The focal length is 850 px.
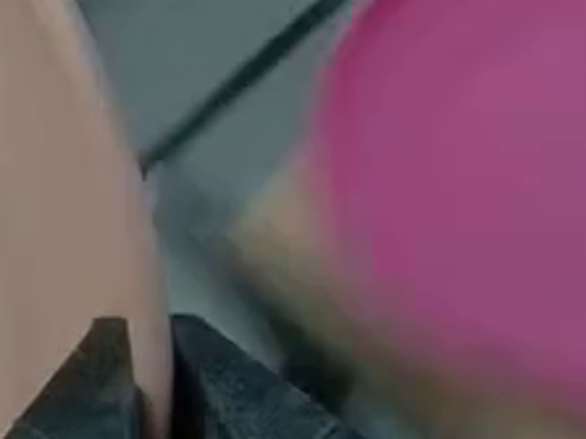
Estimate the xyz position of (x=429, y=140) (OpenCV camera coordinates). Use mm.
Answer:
(41, -25, 291)

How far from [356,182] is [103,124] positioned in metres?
0.208

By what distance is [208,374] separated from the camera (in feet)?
0.278

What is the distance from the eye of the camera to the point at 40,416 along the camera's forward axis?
7.2 cm

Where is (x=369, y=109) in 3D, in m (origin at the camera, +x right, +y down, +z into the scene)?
(0.024, -0.037, 0.300)

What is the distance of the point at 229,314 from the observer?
310 mm

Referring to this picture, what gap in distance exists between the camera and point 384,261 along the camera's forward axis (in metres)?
0.273

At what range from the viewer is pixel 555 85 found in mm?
287

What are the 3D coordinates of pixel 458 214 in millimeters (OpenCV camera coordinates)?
(47, -2, 274)

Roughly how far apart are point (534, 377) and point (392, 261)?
53 mm

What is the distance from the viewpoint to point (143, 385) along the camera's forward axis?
84mm

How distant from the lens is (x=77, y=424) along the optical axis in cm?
7.0

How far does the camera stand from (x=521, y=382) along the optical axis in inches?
9.55

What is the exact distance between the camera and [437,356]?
0.866 ft
